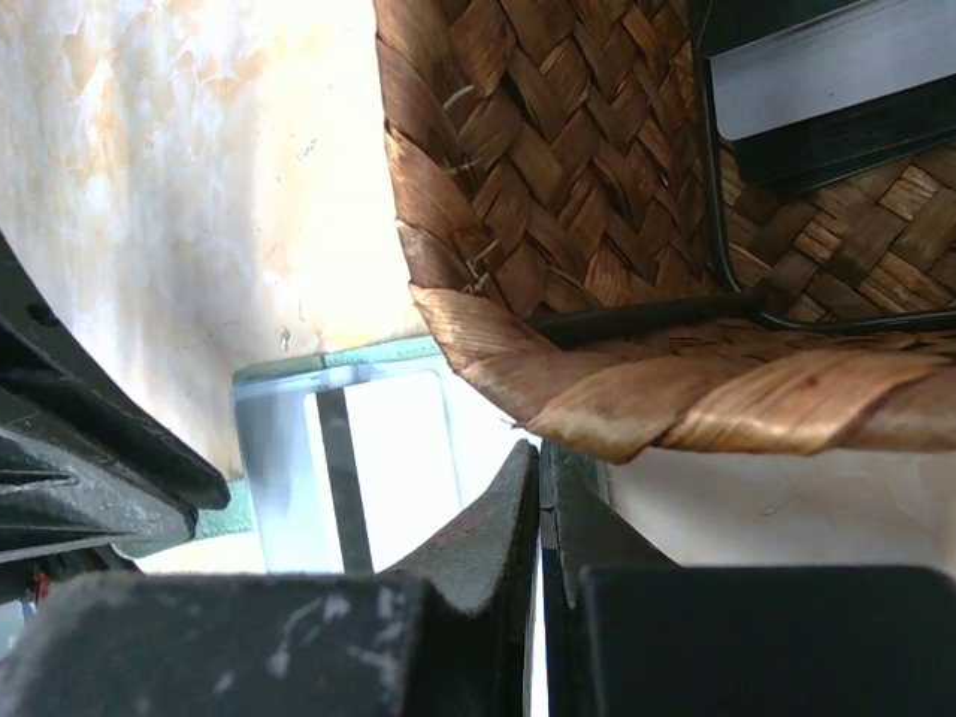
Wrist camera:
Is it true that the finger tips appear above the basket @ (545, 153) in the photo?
no

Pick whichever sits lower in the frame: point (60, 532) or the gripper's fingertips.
point (60, 532)

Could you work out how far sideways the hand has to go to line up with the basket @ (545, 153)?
0.2 cm right

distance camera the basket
7.5 cm

